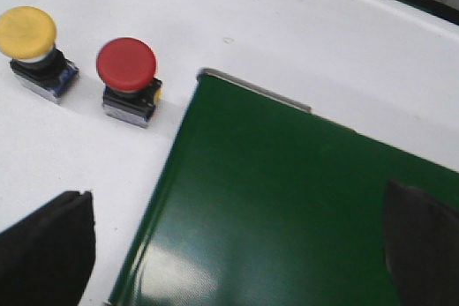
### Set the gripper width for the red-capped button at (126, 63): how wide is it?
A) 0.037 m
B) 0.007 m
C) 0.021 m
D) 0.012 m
A)

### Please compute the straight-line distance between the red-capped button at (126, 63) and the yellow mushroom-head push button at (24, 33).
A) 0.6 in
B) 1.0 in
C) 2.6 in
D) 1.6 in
C)

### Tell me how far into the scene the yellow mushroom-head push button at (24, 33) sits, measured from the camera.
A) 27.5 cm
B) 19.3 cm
A)

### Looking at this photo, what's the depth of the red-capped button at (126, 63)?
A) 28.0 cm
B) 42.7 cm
A)

